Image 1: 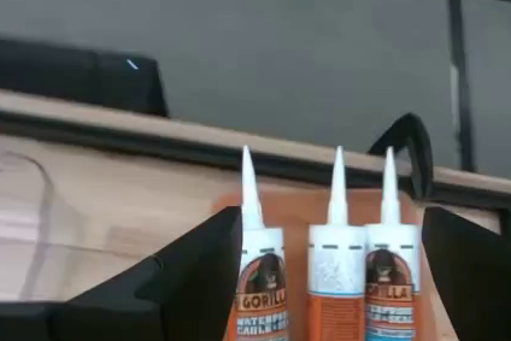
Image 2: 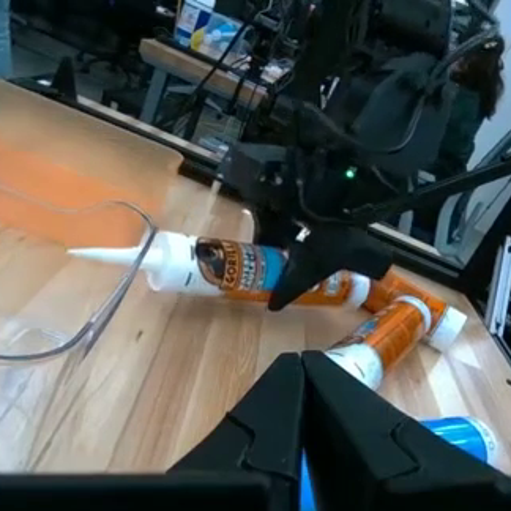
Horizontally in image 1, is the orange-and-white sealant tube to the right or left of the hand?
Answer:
Right.
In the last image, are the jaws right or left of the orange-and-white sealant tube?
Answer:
Left.
